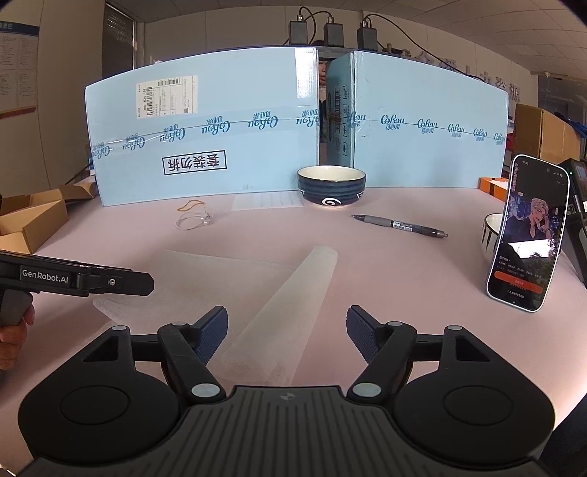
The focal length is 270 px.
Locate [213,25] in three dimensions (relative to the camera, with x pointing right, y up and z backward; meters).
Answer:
(-1.075, 3.337, -3.050)

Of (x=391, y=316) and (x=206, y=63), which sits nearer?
(x=391, y=316)

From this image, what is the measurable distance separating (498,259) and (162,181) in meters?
0.567

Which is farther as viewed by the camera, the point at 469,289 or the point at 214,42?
the point at 214,42

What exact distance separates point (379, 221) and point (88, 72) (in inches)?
127.22

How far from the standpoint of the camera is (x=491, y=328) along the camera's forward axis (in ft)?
0.611

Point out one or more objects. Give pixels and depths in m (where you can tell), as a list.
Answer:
- pen (400,225): 0.360 m
- rubber band (191,204)
- dark blue bowl (332,185): 0.400 m
- small cup (492,229): 0.241 m
- shopping bag (235,283): 0.268 m
- long strip (294,305): 0.229 m

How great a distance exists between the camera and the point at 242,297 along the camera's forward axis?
0.249 meters

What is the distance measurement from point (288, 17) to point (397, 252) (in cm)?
446.5

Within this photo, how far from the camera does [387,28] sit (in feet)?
10.184

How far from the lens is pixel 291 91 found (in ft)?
1.435

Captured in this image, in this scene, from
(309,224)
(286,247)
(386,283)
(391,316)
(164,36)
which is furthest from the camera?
(164,36)

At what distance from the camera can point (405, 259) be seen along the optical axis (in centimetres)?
29.5

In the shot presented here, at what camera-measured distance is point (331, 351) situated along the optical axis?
0.189 m

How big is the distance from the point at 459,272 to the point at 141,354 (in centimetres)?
30.8

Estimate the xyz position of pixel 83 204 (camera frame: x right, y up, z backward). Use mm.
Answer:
(-514, 105, -558)

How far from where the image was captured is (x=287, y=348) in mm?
192

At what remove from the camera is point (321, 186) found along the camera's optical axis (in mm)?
405
